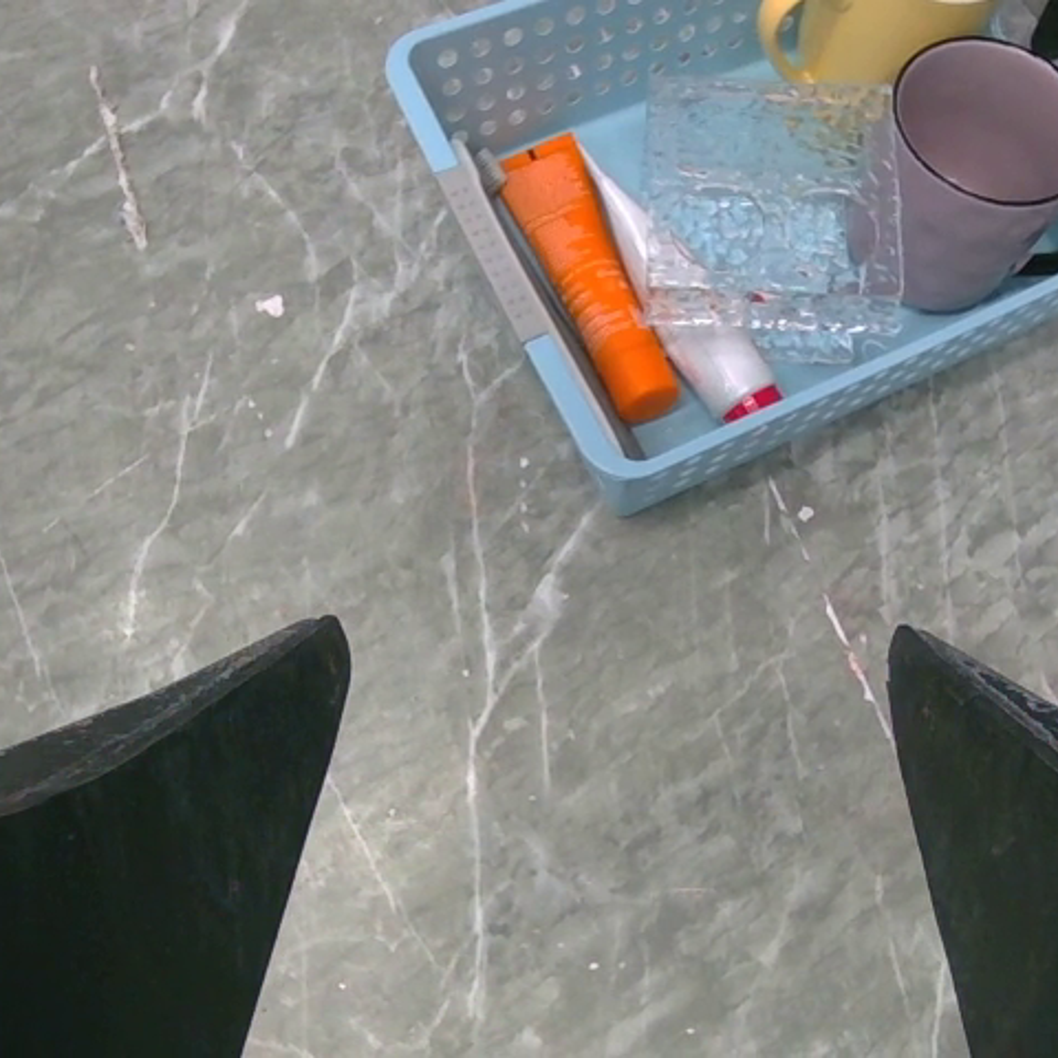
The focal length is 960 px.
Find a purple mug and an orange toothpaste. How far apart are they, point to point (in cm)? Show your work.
Purple mug: at (988, 131), depth ~ 41.4 cm
Orange toothpaste: at (547, 192), depth ~ 42.9 cm
Gap across the image ~ 19.6 cm
Depth gap = 42.9 - 41.4 = 1.5 cm
Straight-line distance = sqrt(gap across the image**2 + depth gap**2) = sqrt(19.6**2 + 1.5**2) = 19.7 cm
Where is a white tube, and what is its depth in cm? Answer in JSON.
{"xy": [715, 358], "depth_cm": 41.0}
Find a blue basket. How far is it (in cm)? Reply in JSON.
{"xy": [521, 71], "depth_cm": 42.9}
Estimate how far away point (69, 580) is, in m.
0.387
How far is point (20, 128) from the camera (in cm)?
44.2
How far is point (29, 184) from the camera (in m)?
0.434
